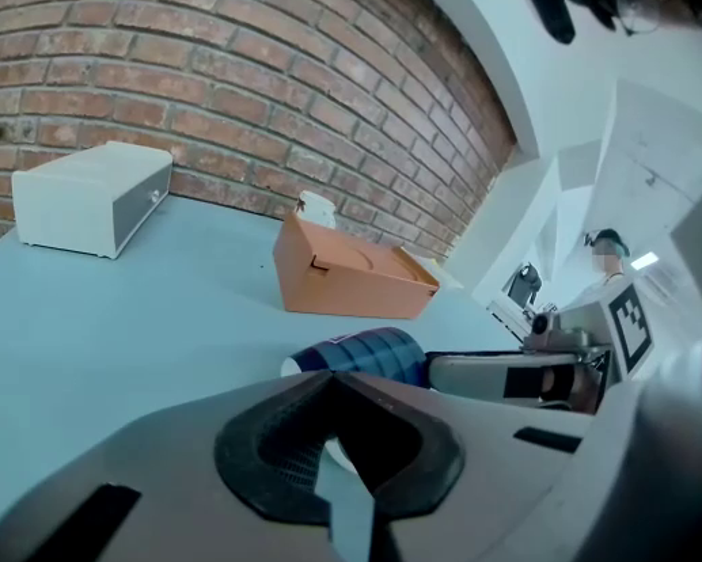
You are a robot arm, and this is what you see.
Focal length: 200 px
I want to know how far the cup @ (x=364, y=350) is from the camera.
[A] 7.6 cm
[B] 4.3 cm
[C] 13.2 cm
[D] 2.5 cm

[C] 13.2 cm

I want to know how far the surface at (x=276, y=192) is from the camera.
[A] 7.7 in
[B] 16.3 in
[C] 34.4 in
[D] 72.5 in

[B] 16.3 in

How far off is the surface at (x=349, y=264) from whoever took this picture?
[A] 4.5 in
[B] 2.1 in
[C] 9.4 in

[C] 9.4 in

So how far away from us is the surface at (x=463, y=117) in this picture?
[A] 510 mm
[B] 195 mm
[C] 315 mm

[A] 510 mm

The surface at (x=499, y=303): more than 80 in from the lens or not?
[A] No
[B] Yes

[A] No

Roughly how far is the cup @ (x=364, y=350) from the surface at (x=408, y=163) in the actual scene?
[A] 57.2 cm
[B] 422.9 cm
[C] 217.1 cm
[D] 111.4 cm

[A] 57.2 cm

